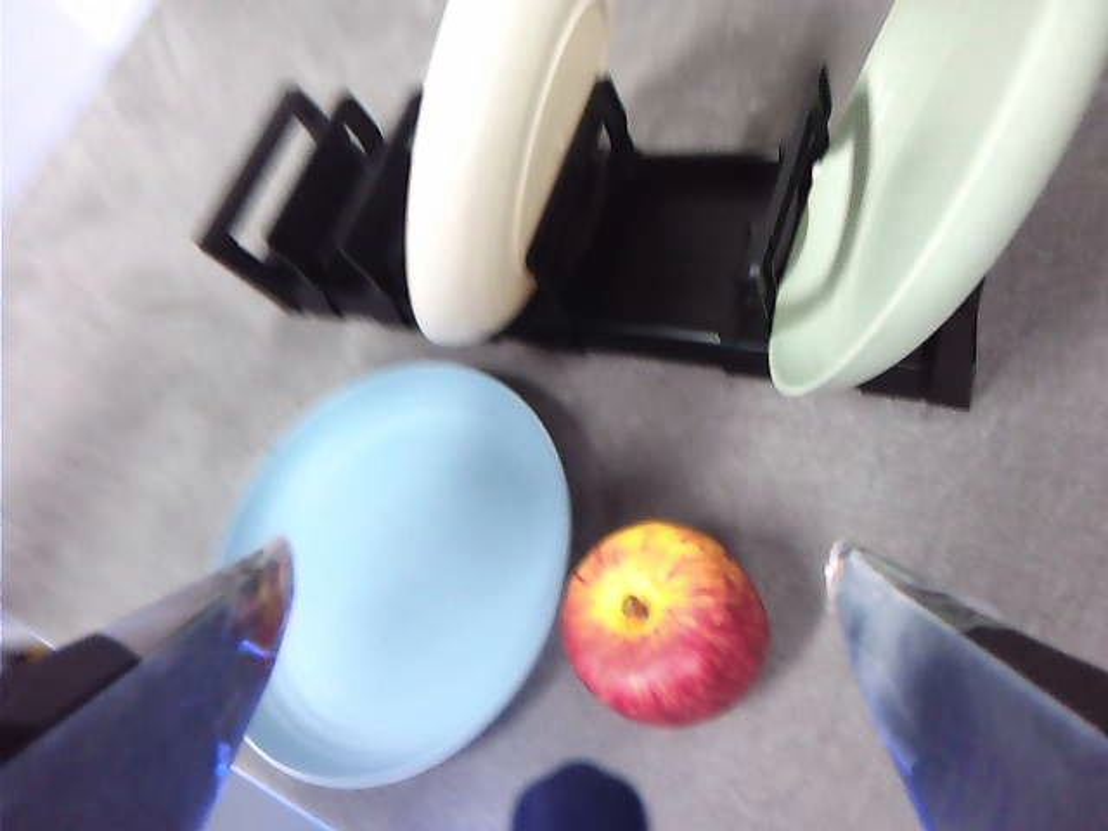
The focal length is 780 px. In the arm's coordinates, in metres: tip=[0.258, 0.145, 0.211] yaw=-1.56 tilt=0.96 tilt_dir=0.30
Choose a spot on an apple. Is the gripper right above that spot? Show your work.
Apple: at (663, 615)
Going straight down, the gripper lands at: (765, 739)
Error right in the picture ≈ -0.020 m
Error up in the picture ≈ 0.032 m
Picture right, in the arm's axes = (cos(yaw), sin(yaw)) = (cos(-1.56), sin(-1.56)) = (0.011, -1.000)
Picture up, in the arm's axes = (-sin(yaw), cos(yaw)) = (1.000, 0.011)
Move = error right × picture right + error up × picture up = -0.020 × (0.011, -1.000) + 0.032 × (1.000, 0.011) = (0.032, 0.020) m
New position = tip + move = (0.258, 0.145) + (0.032, 0.020) = (0.290, 0.165) m
Distance to move = √(0.032² + 0.020²) = 0.038 m
Lined up (within 0.02 m)? 0.038 ≥ 0.02, so no
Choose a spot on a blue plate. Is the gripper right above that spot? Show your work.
Blue plate: at (418, 494)
Going straight down, the gripper lands at: (765, 739)
Error right in the picture ≈ -0.163 m
Error up in the picture ≈ 0.126 m
Picture right, in the arm's axes = (cos(yaw), sin(yaw)) = (cos(-1.56), sin(-1.56)) = (0.011, -1.000)
Picture up, in the arm's axes = (-sin(yaw), cos(yaw)) = (1.000, 0.011)
Move = error right × picture right + error up × picture up = -0.163 × (0.011, -1.000) + 0.126 × (1.000, 0.011) = (0.124, 0.164) m
New position = tip + move = (0.258, 0.145) + (0.124, 0.164) = (0.382, 0.309) m
Distance to move = √(0.124² + 0.164²) = 0.206 m
Lined up (within 0.02 m)? 0.206 ≥ 0.02, so no
